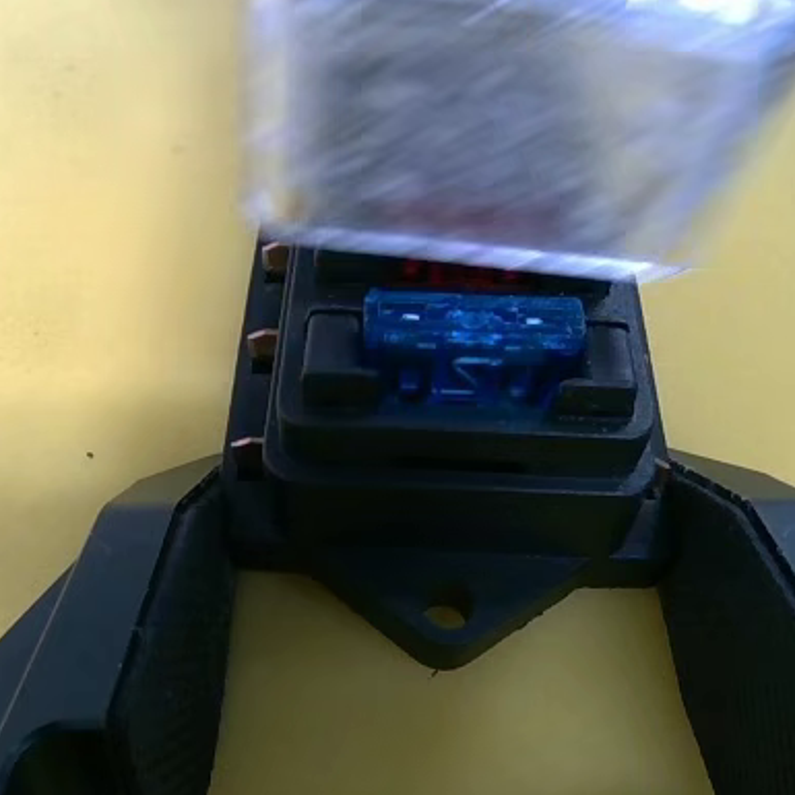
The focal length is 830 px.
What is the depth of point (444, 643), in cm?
8.5
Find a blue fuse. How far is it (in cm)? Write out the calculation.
Pixel: (440, 343)
Endpoints: (367, 343), (579, 353)
Apparent size = √((579 − 367)² + (353 − 343)²) = 212 px
True size ≈ 2.0 cm
Distance = focal length × true size / apparent size = 830 × 2.0 / 212 = 7.8 cm
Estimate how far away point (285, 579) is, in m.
0.096
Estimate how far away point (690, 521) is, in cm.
8.6
